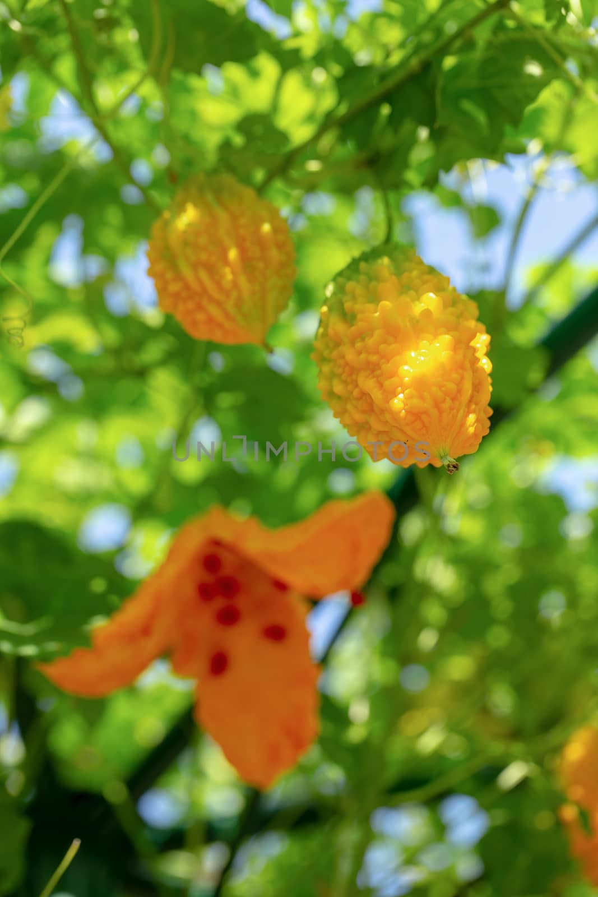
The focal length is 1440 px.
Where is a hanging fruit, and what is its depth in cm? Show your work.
Position in the image: (404, 361)
Edges: (365, 253), (449, 472)
Apparent size = √((449 − 365)² + (472 − 253)²) = 235 px
Actual size ≈ 7.3 cm
Distance = focal length × actual size ÷ apparent size = 1440 × 7.3 ÷ 235 = 44.7 cm
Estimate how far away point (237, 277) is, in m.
0.497
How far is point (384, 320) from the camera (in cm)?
45.2
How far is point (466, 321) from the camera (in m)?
0.452
